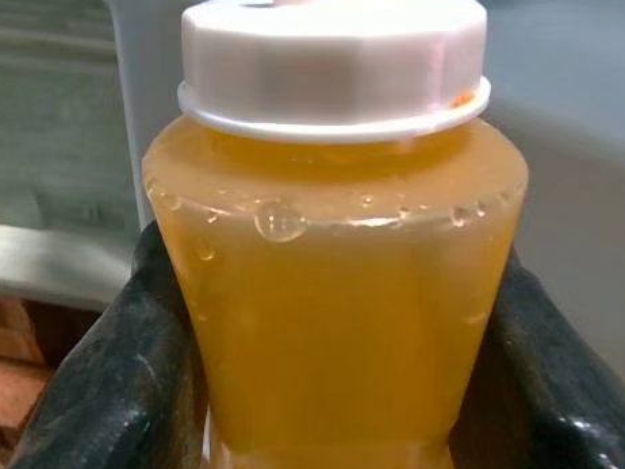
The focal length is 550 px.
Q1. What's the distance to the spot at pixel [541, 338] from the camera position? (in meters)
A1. 0.063 m

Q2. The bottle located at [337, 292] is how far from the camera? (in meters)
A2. 0.059 m

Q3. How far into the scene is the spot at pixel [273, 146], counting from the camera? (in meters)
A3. 0.060 m

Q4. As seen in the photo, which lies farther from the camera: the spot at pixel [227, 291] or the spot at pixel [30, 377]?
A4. The spot at pixel [30, 377]

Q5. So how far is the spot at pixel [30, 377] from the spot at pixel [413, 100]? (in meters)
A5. 0.748 m

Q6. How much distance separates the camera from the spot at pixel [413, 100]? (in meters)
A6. 0.059 m

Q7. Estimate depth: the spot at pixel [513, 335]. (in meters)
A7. 0.064 m

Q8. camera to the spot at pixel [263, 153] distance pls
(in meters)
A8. 0.061 m

